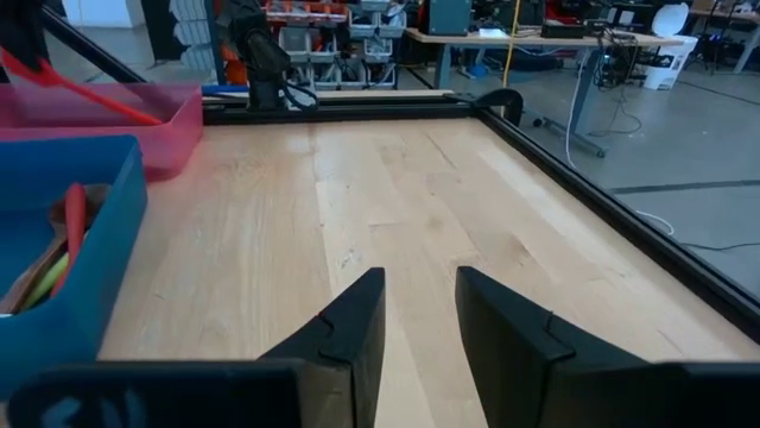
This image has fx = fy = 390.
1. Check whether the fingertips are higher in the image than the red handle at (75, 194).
no
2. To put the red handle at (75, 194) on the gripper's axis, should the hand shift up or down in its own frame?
down
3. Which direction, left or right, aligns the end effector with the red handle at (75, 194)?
left
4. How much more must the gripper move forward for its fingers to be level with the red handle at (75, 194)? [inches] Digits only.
9.7
